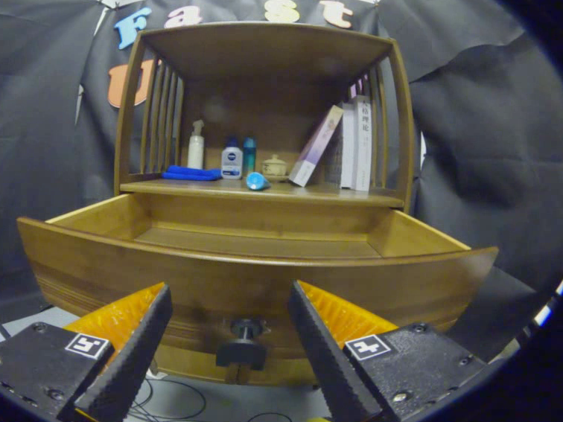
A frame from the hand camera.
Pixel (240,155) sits 64.1 cm from the camera.
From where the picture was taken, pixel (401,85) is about 38.3 cm away.
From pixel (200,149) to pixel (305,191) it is 36.7 cm.
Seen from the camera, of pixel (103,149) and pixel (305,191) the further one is pixel (103,149).
